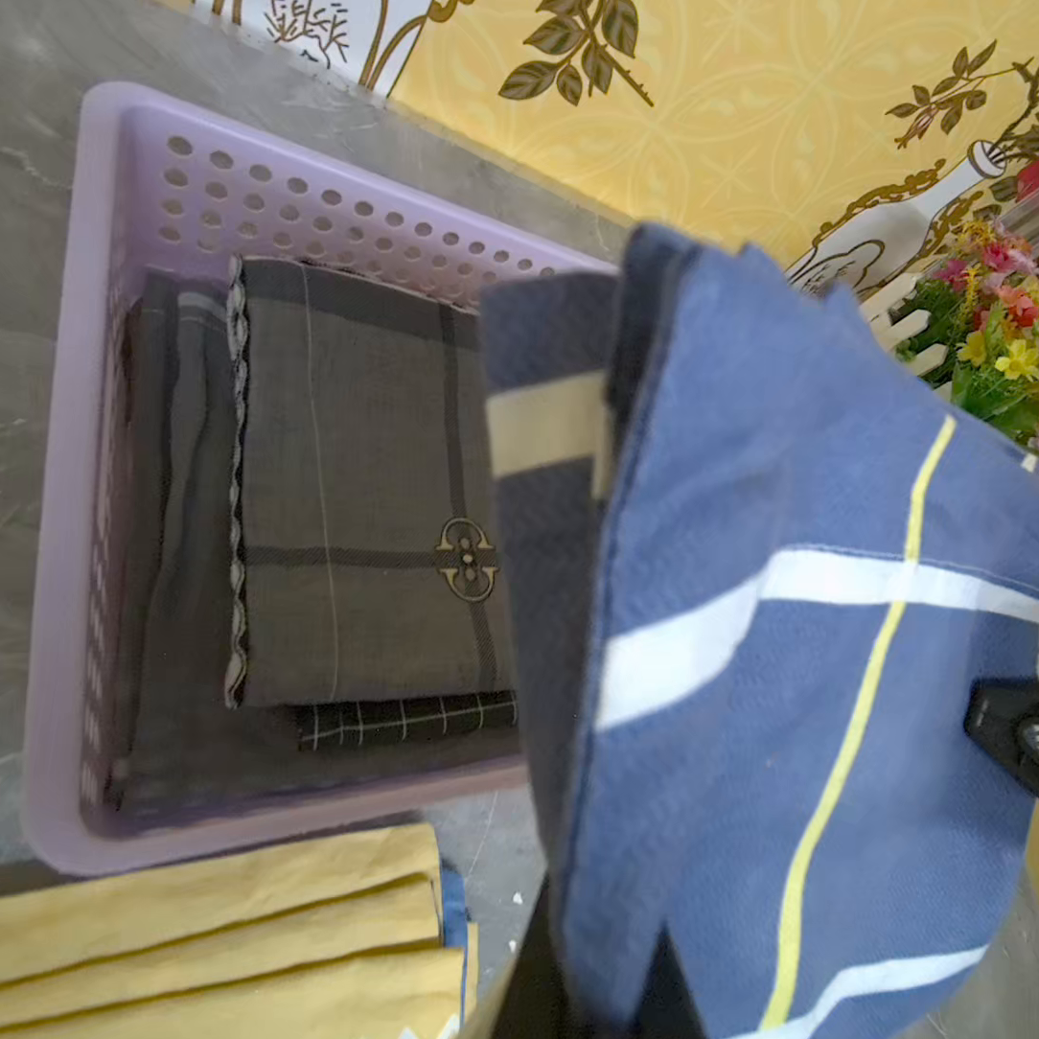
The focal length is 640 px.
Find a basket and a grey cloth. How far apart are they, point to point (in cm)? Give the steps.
Basket: pixel (193, 190), depth ≈ 27.4 cm
Grey cloth: pixel (372, 597), depth ≈ 26.3 cm
Gap across the image ≈ 18.1 cm
Depth gap = 27.4 − 26.3 = 1.1 cm
Straight-line distance = √(gap across the image² + depth gap²) = √(18.1² + 1.1²) = 18.1 cm
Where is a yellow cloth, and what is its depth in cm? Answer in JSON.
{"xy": [257, 985], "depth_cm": 22.5}
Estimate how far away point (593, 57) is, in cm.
46.5
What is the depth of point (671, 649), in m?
0.08
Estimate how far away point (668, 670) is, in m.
0.08
